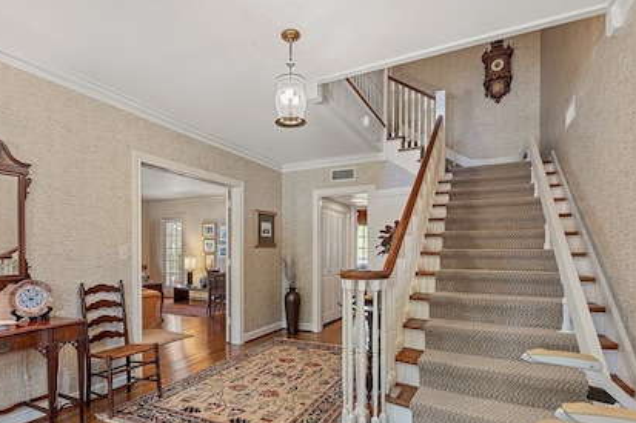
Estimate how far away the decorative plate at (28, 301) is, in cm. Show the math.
Opposite edges: (9, 298), (52, 298)
Physical size ≈ 29.8 cm
Size in the image = 52 - 9 = 43 px
Focal length ≈ 360 px
Depth = focal length · physical size / size in the image = 360 · 29.8 / 43 = 249.5 cm
